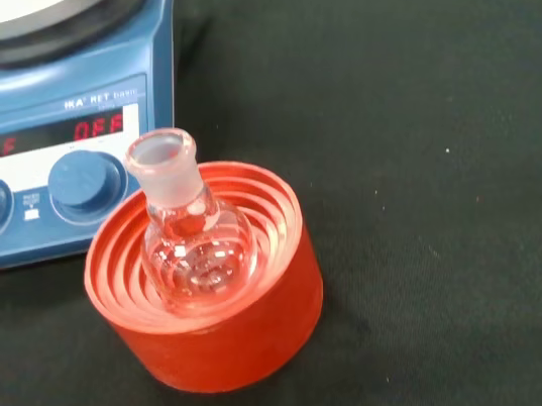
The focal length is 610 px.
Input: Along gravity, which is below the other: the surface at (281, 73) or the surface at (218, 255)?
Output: the surface at (281, 73)
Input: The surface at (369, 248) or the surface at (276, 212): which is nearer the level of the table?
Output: the surface at (369, 248)
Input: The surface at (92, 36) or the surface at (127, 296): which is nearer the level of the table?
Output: the surface at (127, 296)
